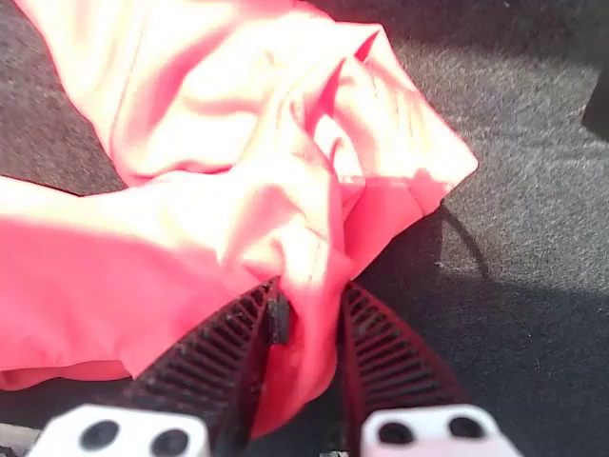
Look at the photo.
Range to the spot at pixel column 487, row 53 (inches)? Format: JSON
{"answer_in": 6.6}
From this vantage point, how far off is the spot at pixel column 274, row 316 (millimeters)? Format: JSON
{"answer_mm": 125}
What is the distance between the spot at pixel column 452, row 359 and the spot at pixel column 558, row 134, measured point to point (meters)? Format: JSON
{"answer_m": 0.128}
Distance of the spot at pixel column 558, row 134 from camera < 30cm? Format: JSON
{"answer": true}
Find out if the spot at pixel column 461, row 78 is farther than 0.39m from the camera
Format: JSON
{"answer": false}
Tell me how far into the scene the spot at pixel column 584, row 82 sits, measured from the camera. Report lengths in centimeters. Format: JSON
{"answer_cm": 17.0}
